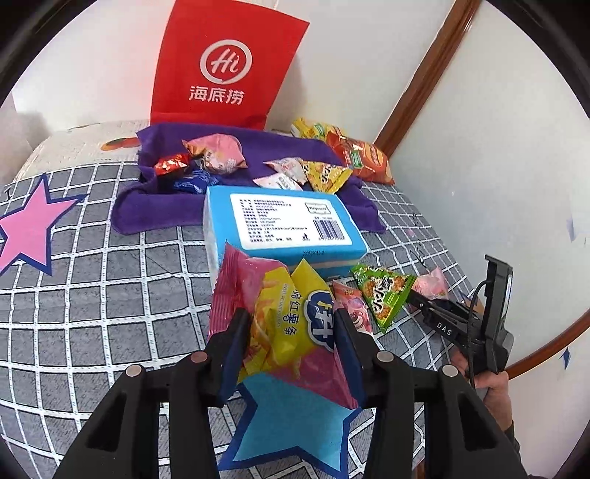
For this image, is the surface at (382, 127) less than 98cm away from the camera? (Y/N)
Y

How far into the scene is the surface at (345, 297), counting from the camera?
I'd say 23cm.

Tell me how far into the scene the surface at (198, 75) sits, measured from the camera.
Maybe 25cm.

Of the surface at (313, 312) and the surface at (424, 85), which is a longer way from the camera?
The surface at (424, 85), it's more distant.

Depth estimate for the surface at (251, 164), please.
34cm from the camera.

